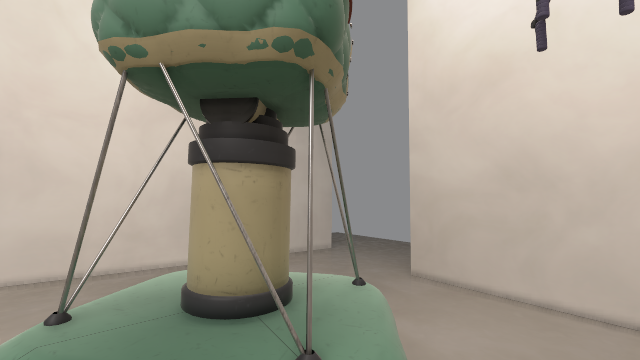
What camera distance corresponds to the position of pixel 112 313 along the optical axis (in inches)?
15.67

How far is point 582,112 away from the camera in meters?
0.932

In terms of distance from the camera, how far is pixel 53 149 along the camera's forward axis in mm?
1258

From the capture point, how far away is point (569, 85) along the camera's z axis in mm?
962

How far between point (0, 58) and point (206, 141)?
1465 millimetres

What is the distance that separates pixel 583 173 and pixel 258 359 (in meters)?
1.135

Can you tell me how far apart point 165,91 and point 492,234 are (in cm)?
120.6

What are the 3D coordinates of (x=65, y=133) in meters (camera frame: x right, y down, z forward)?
(-1.155, -0.211, 1.285)

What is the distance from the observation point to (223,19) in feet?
1.046

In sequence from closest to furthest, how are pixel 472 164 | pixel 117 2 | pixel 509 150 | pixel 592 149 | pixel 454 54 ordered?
pixel 117 2 → pixel 592 149 → pixel 509 150 → pixel 472 164 → pixel 454 54

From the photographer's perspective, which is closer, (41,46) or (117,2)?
(117,2)

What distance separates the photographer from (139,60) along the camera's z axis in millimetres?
350

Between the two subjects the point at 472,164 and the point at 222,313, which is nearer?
the point at 222,313

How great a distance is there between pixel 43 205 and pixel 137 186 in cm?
35.3

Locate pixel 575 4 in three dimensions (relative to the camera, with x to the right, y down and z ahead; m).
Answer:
(0.867, -0.596, 0.961)

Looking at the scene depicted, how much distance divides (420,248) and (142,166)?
1461mm

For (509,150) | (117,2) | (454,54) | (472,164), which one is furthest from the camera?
(454,54)

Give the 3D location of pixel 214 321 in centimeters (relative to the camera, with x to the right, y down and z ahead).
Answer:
(-14.0, 18.8, 37.7)

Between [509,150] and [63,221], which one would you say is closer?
[509,150]

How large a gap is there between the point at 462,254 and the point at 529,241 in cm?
25.7

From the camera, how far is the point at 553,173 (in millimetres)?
983

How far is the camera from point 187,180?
158.9 centimetres

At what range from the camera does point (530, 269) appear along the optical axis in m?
1.020
